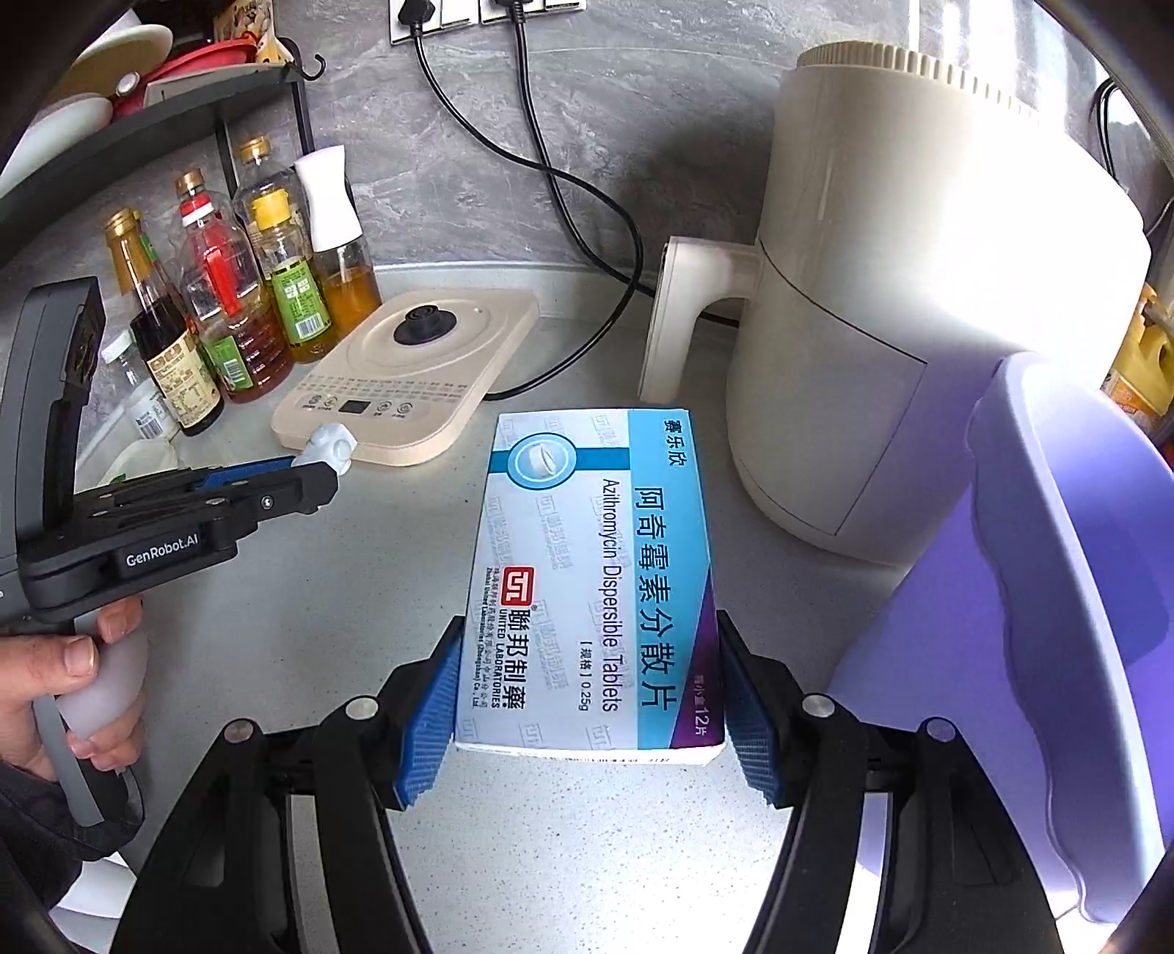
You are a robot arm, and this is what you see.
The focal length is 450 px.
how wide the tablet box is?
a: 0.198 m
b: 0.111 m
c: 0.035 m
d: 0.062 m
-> d
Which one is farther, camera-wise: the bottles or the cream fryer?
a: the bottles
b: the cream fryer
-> a
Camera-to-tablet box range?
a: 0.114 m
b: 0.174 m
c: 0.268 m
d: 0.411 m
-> a
